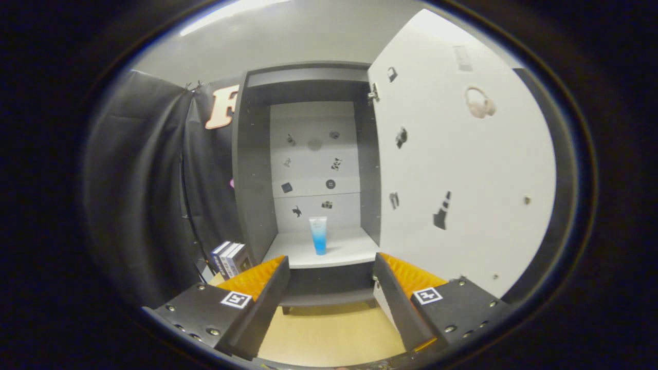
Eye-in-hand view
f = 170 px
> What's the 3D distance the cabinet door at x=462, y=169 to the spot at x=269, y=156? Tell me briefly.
Somewhere around 0.603 metres.
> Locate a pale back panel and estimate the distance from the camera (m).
x=313, y=159, 0.634 metres
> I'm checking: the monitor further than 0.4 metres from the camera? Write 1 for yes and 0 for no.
This photo doesn't show any monitor.
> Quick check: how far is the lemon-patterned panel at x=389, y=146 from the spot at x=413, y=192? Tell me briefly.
There isn't a lemon-patterned panel in this view.
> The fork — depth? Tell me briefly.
This photo doesn't show any fork.
